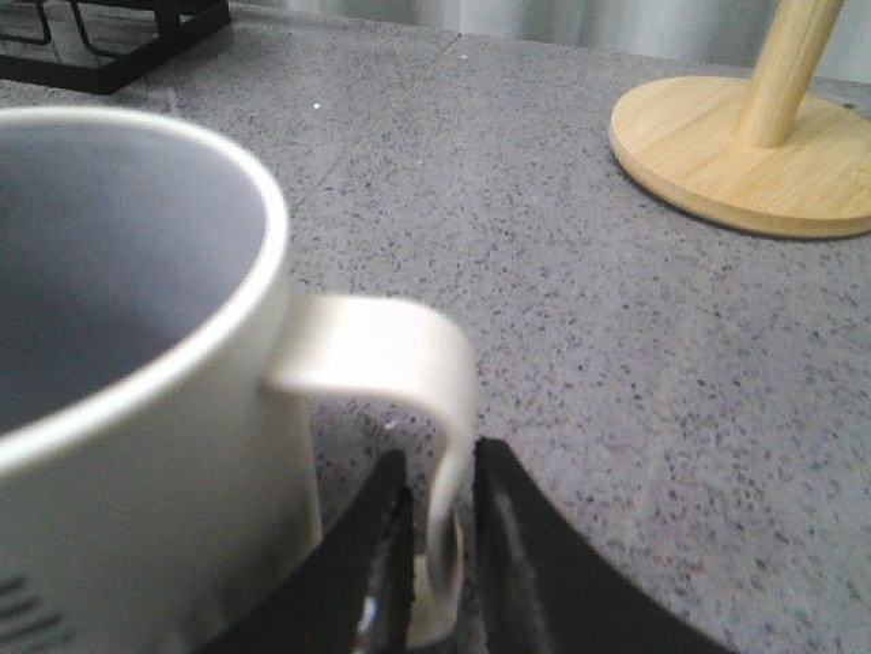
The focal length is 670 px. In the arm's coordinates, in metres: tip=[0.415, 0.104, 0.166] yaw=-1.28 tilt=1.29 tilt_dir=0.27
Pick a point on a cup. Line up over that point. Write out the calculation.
Cup: pixel (153, 205)
Going straight down, the gripper lands at: (448, 495)
Offset right in the picture: about -0.051 m
Offset up in the picture: about 0.028 m
Picture right, in the arm's axes = (cos(yaw), sin(yaw)) = (cos(-1.28), sin(-1.28)) = (0.287, -0.958)
Picture up, in the arm's axes = (-sin(yaw), cos(yaw)) = (0.958, 0.287)
Move = offset right * picture right + offset up * picture up = -0.051 * (0.287, -0.958) + 0.028 * (0.958, 0.287) = (0.012, 0.057) m
Target = tip + move = (0.415, 0.104) + (0.012, 0.057) = (0.427, 0.161) m
Length of the move = sqrt(0.012^2 + 0.057^2) = 0.058 m
Lined up already (within 0.02 m)? 0.058 >= 0.02, so no
